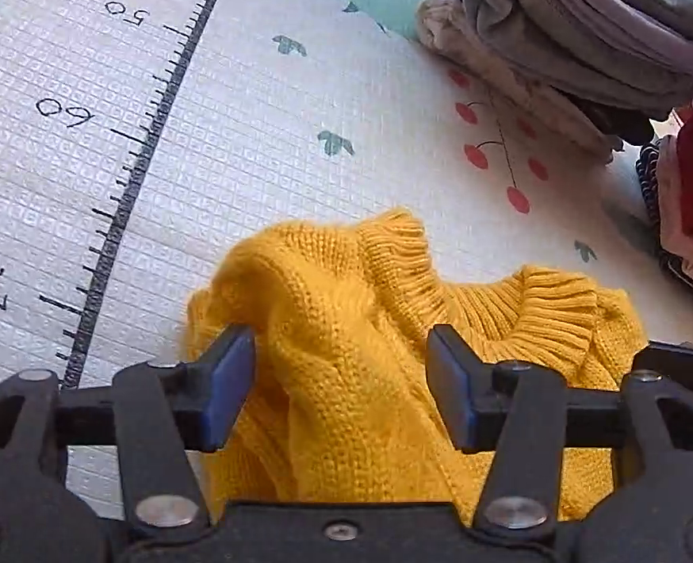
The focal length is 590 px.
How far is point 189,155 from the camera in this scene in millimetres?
286

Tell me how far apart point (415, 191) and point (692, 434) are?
0.302 m

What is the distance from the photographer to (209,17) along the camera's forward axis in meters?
0.356

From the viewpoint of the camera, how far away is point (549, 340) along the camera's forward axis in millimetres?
236

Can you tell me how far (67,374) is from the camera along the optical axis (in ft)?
0.654

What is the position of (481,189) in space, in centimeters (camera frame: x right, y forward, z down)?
(9.6, 40.9, -6.4)

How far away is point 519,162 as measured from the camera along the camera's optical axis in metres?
0.464

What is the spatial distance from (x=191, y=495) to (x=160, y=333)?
0.564 feet

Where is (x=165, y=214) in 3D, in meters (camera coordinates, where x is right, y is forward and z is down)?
(-0.082, 0.260, -0.029)

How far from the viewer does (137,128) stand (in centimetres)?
27.6

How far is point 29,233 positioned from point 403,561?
0.705ft

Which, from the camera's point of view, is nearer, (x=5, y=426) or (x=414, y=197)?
(x=5, y=426)

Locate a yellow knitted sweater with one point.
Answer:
(340, 309)

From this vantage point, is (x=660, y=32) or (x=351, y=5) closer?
(x=660, y=32)

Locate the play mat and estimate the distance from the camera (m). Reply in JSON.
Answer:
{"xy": [23, 87], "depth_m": 0.249}

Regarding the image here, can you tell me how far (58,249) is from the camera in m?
0.222

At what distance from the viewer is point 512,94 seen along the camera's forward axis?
513mm

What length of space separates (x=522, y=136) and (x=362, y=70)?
0.547 ft

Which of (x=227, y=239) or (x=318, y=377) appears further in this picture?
(x=227, y=239)
